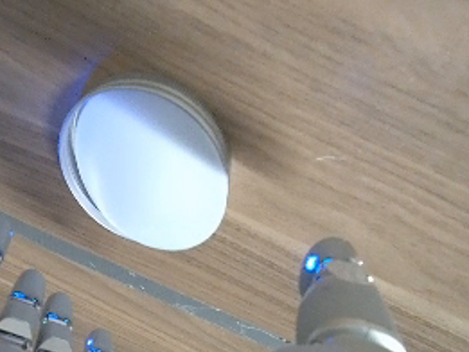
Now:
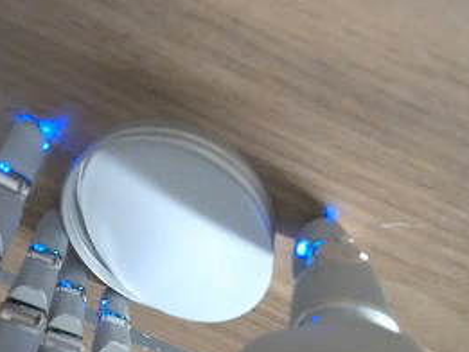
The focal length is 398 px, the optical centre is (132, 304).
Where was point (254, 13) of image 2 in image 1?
out of view
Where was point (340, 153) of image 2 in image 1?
[282, 98]
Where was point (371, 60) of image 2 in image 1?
[299, 22]
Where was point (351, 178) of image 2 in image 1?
[291, 119]
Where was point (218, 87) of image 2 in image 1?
[189, 42]
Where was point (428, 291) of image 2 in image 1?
[354, 216]
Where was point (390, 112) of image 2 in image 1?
[316, 63]
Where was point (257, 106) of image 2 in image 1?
[220, 59]
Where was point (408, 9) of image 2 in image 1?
out of view
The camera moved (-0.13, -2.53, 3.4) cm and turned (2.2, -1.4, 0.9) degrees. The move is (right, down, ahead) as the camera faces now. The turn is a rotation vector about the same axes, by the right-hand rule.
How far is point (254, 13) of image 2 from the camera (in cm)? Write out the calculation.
In image 1: out of view, so can't triangulate
Depth by eye ≈ 9.6 cm
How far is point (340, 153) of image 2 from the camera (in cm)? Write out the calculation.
In image 1: (282, 98)
Lens distortion: small, but non-square pixels can throw off triangulation
Depth by eye ≈ 11.1 cm
